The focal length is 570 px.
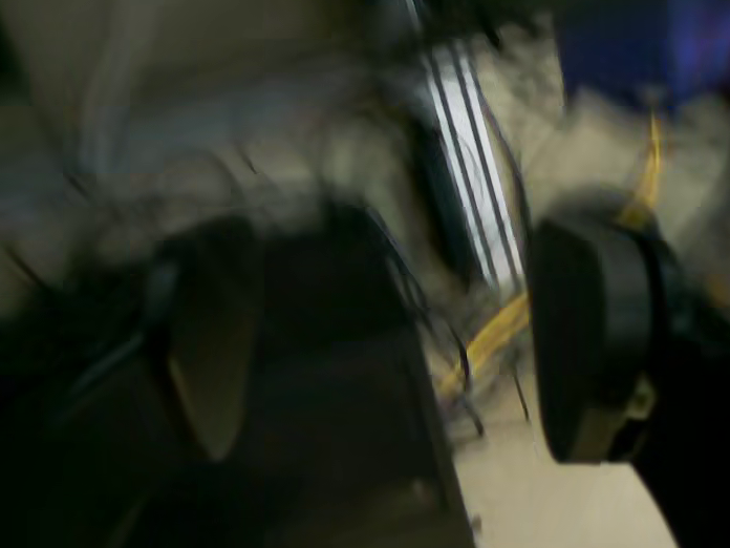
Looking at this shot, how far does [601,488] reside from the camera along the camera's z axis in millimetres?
524

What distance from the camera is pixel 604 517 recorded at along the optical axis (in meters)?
0.53

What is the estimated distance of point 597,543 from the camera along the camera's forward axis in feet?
1.77

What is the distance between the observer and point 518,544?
0.54m
